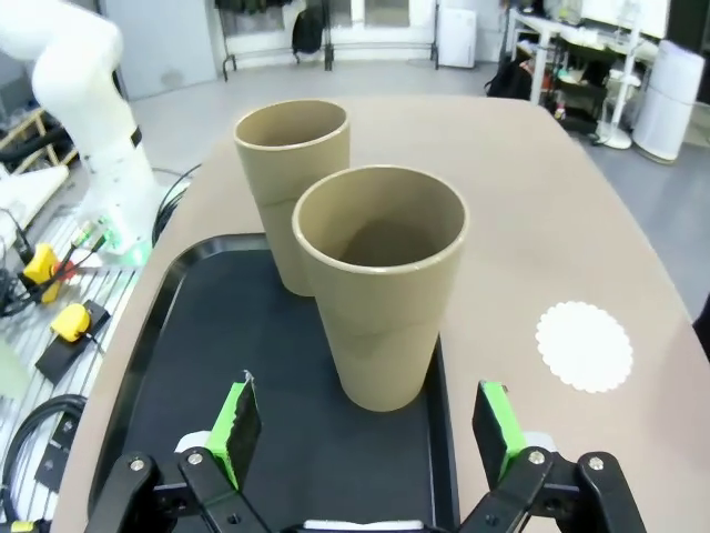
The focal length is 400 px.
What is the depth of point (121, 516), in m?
0.069
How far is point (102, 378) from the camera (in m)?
0.309
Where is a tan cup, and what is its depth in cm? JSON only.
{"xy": [381, 230], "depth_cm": 24.6}
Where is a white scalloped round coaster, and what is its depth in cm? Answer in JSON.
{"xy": [585, 349], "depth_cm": 31.0}
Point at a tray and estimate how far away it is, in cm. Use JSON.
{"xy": [334, 460], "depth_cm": 26.0}
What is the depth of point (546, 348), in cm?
31.6
